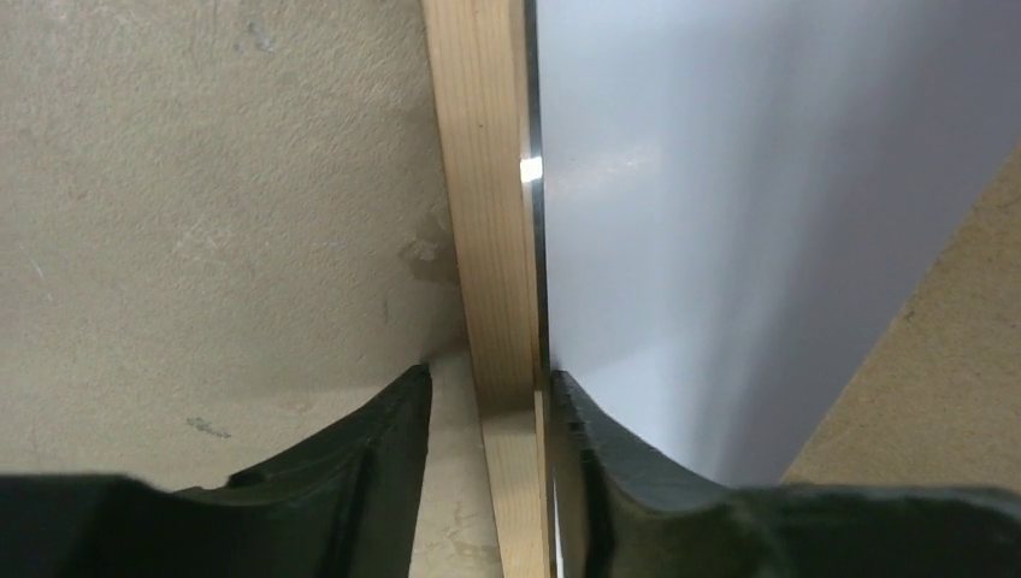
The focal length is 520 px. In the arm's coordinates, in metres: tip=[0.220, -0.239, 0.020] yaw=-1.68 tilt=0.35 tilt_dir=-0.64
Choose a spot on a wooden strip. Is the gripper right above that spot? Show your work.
Wooden strip: at (473, 29)
Where the gripper would land: (490, 378)
Error right in the picture ≈ -0.004 m
Error up in the picture ≈ 0.090 m
Picture right, in the arm's axes = (cos(yaw), sin(yaw)) = (cos(-1.68), sin(-1.68)) = (-0.109, -0.994)
Picture up, in the arm's axes = (-sin(yaw), cos(yaw)) = (0.994, -0.109)
Move = error right · picture right + error up · picture up = -0.004 · (-0.109, -0.994) + 0.090 · (0.994, -0.109) = (0.090, -0.006) m
Target = tip + move = (0.220, -0.239) + (0.090, -0.006) = (0.310, -0.245) m
Length of the move = √(0.090² + (-0.006)²) = 0.090 m
Lined up (within 0.02 m)? 0.090 ≥ 0.02, so no
